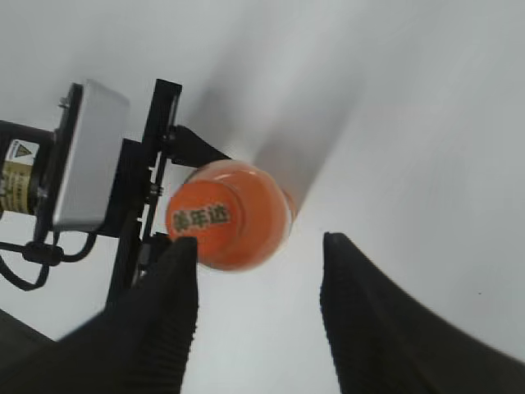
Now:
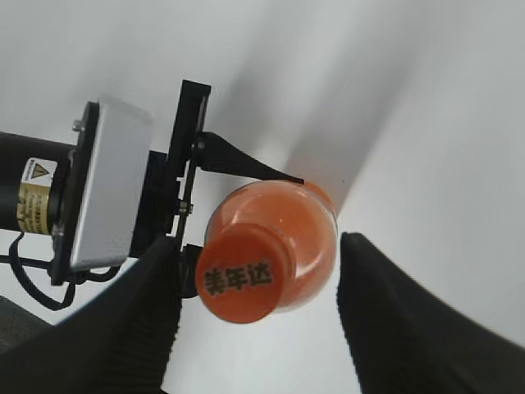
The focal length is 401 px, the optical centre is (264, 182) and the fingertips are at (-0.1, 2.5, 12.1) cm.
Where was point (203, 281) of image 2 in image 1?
[171, 221]
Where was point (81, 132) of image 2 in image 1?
[66, 108]
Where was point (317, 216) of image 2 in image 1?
[271, 192]
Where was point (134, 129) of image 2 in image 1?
[113, 108]
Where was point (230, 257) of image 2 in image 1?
[194, 201]
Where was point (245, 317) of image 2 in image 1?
[205, 250]
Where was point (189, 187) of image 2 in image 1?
[160, 173]
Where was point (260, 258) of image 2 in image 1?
[219, 202]
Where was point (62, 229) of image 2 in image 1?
[46, 191]
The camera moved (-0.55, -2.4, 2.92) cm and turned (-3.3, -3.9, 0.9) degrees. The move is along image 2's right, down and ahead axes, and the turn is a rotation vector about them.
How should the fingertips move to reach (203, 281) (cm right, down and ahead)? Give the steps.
Same point in image 1: (171, 221)
Lens distortion: small
Without the rotation = (171, 221) rotated by (3.3, 3.9, -0.9) degrees = (200, 199)
Parallax in y = 199 - 281 = -82 px
Pixels from centre = 199 - 182 = 17 px
Depth = (focal length * move down - pixels from centre * move ahead) / parallax = (401 * (-2.4) - 17 * 2.92) / (-82) = (-962.4 - 49.64) / (-82) = -1012.04 / (-82) = 12.3 cm
Right of the camera = (x - centre x) * depth / focal length = (203 - 264) * 12.3 / 401 = -1.9 cm
Down from the camera = (y - centre y) * depth / focal length = (281 - 182) * 12.3 / 401 = 3.0 cm
Offset = (right, down, depth) - fingertips = (-1.9, 3.0, 12.3) - (-0.1, 2.5, 12.1) = (-1.8, 0.5, 0.2) cm
Between the fingers? yes
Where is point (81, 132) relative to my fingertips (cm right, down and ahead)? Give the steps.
Same point in image 1: (66, 108)
Lens distortion: small
Without the rotation = (66, 108) rotated by (3.3, 3.9, -0.9) degrees = (96, 89)
Parallax in y = 89 - 132 = -43 px
Pixels from centre = 89 - 182 = -93 px
Depth = (focal length * move down - pixels from centre * move ahead) / parallax = (401 * (-2.4) - (-93) * 2.92) / (-43) = (-962.4 - (-271.56)) / (-43) = -690.84 / (-43) = 16.1 cm
Right of the camera = (x - centre x) * depth / focal length = (81 - 264) * 16.1 / 401 = -7.3 cm
Down from the camera = (y - centre y) * depth / focal length = (132 - 182) * 16.1 / 401 = -2.0 cm
Offset = (right, down, depth) - fingertips = (-7.3, -2.0, 16.1) - (-0.1, 2.5, 12.1) = (-7.2, -4.5, 4.0) cm
Between the fingers? no
